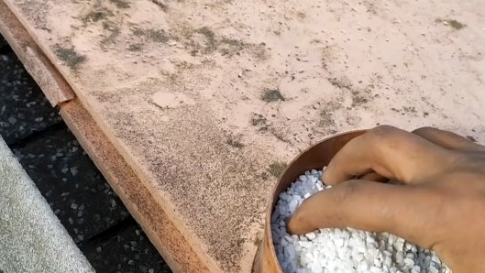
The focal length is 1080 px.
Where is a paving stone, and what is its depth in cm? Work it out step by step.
Position in the image: (71, 184)
Endpoints: (35, 139), (106, 228)
Span in the image = √((106 - 35)² + (228 - 139)²) = 114 px
Physical span ≈ 9.5 cm
Depth = focal length · physical span / span in the image = 1080 · 9.5 / 114 = 90.0 cm
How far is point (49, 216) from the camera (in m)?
0.853
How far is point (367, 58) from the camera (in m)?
1.018
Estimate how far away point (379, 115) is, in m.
0.959
